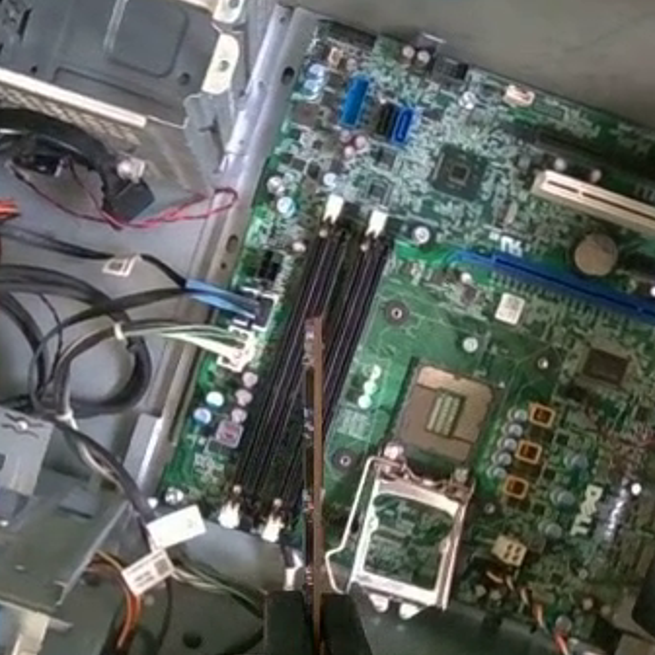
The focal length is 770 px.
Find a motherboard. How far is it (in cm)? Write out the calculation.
Pixel: (525, 266)
Endpoints: (382, 595), (559, 98)
Apparent size = √((559 − 382)² + (595 − 98)²) = 528 px
Actual size ≈ 24.7 cm
Depth = focal length × actual size ÷ apparent size = 770 × 24.7 ÷ 528 = 36.0 cm
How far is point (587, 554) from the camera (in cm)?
38.1
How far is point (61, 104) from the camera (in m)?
0.244
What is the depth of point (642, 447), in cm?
37.7
